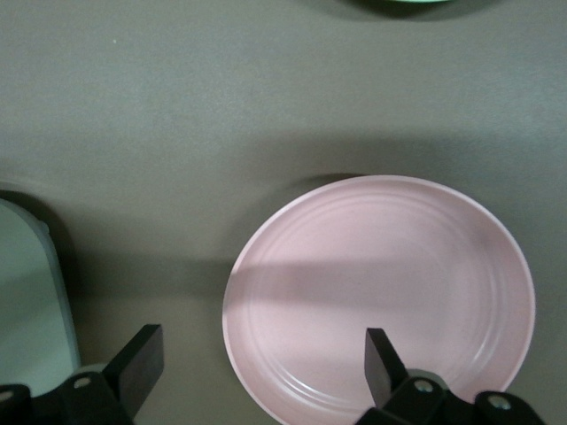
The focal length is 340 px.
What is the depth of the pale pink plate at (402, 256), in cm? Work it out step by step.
True size ≈ 19.4 cm
Opposite edges: (223, 326), (527, 266)
Size in pixels = √((527 − 223)² + (326 − 266)²) = 310 px
Depth = focal length × true size ÷ size in pixels = 340 × 19.4 ÷ 310 = 21.3 cm
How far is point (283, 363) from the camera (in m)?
0.250
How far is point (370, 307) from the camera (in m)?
0.242
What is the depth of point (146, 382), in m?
0.134
